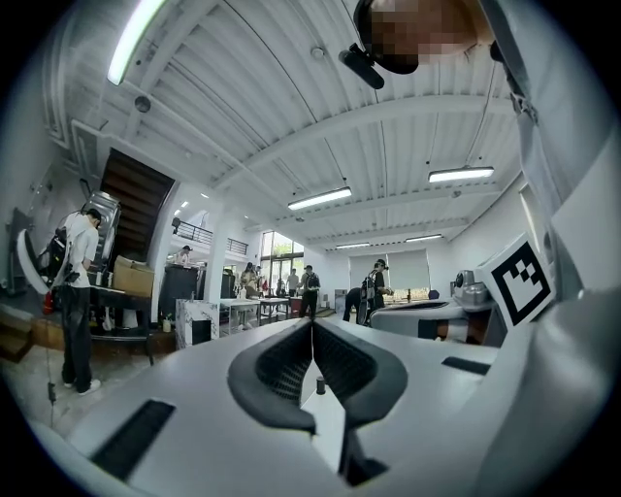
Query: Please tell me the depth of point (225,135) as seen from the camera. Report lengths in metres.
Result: 1.470m
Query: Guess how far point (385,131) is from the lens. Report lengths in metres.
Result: 1.424m
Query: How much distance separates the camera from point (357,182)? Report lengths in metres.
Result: 2.420m
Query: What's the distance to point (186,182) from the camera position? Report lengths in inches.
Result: 74.9in
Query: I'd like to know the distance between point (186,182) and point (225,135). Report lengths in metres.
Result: 1.117m
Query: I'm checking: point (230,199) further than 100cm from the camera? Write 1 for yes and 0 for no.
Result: 1
